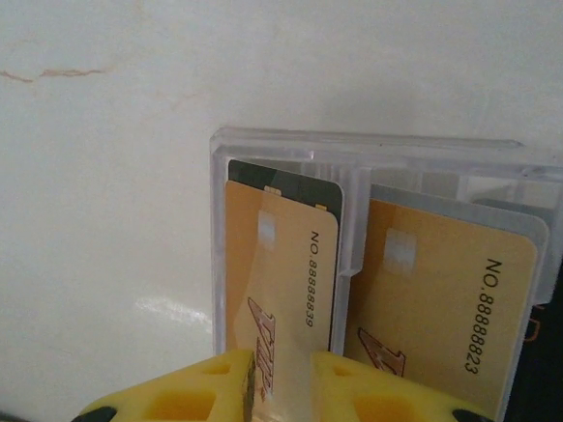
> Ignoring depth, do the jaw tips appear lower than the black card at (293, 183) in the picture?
Yes.
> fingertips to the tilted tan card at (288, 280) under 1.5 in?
Yes.
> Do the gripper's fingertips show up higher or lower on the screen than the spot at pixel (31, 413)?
Higher.
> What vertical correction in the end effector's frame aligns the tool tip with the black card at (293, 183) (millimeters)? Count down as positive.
-41
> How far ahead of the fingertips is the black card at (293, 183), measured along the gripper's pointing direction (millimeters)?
19
